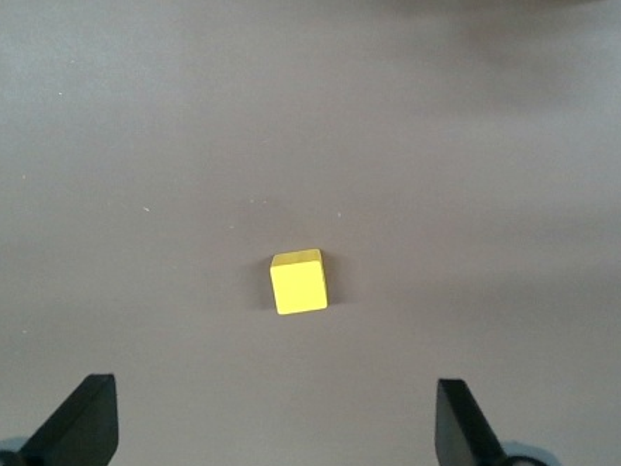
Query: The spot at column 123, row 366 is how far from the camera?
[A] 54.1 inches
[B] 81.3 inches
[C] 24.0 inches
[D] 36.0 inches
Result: C
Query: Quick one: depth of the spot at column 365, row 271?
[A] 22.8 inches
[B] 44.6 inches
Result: A
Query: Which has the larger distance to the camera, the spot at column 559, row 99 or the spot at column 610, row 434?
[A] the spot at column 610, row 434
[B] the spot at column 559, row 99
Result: A
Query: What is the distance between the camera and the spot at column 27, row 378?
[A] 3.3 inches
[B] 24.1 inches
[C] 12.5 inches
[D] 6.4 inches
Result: B
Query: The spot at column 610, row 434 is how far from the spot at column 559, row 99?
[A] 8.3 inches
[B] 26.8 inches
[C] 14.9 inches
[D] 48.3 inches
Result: C
